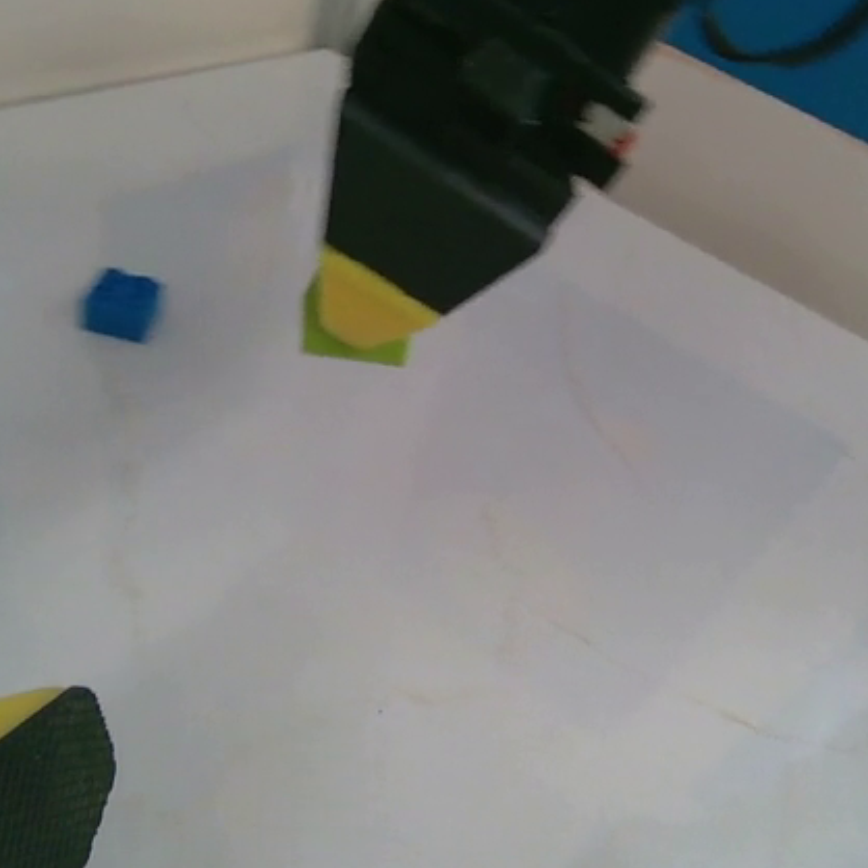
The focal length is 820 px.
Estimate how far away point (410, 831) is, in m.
0.28
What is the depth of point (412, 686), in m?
0.32
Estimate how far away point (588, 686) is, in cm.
34.9
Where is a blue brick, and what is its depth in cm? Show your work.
Position in the image: (121, 308)
Edge pixels: (112, 336), (130, 272)
Apparent size = √((130 − 112)² + (336 − 272)²) = 66 px
True size ≈ 3.6 cm
Depth = focal length × true size ÷ apparent size = 820 × 3.6 ÷ 66 = 44.7 cm
